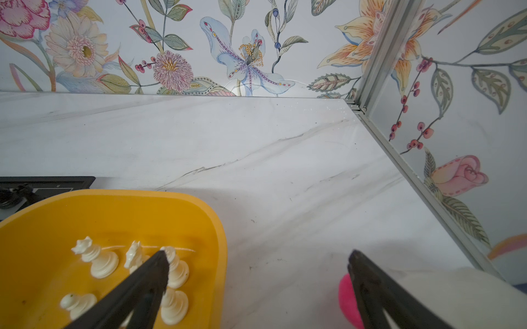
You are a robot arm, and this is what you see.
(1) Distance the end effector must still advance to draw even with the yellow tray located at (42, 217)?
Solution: 1.7 inches
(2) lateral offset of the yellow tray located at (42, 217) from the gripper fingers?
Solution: 6.3 inches left
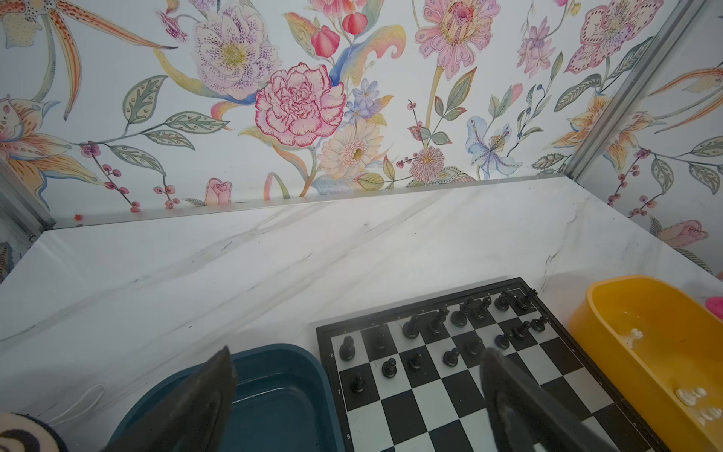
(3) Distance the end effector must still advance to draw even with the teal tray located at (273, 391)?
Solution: 4.0 inches
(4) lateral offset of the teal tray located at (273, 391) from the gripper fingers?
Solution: 3.4 inches left
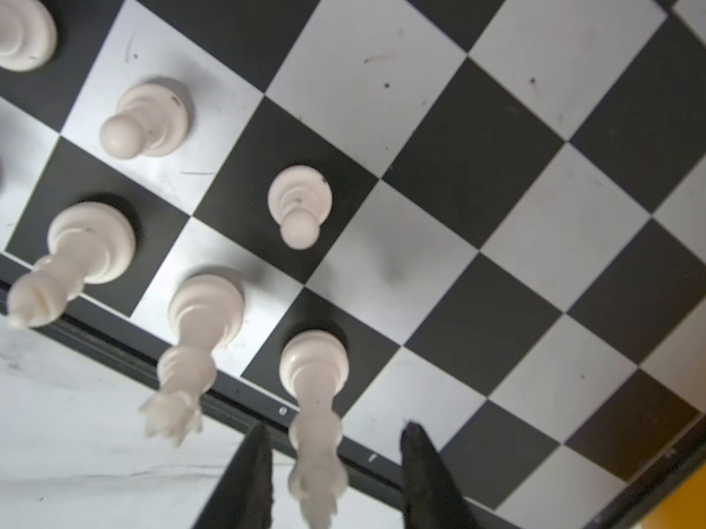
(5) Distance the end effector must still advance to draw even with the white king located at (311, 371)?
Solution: 1.0 inches
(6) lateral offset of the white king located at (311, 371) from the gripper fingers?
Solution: 0.2 inches left
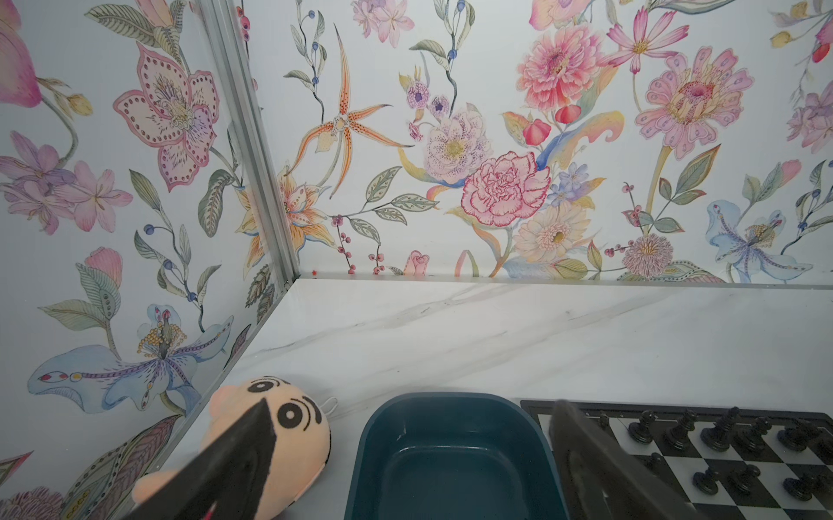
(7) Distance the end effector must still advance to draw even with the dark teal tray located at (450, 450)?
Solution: 4.9 inches
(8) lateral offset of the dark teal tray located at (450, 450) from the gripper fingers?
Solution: 1.7 inches right
